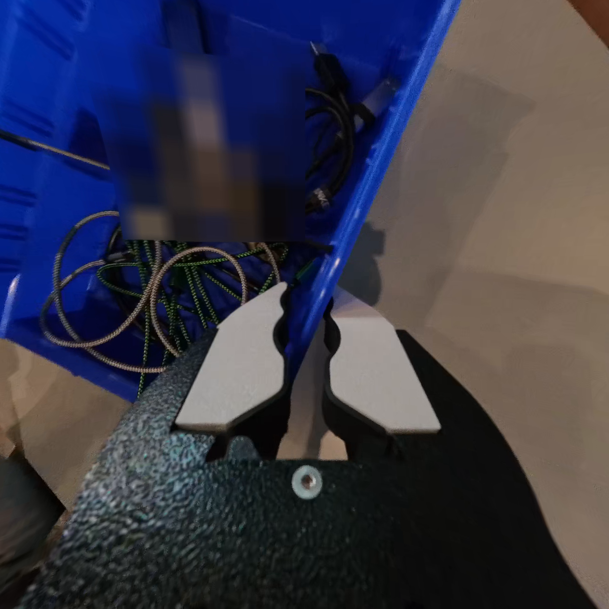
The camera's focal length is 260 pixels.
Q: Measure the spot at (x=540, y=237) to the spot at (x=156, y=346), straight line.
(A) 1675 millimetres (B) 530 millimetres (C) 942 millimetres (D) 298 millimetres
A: D
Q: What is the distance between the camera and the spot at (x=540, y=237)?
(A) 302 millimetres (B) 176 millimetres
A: B
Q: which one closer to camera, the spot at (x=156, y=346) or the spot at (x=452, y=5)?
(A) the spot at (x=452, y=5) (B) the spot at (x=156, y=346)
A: A
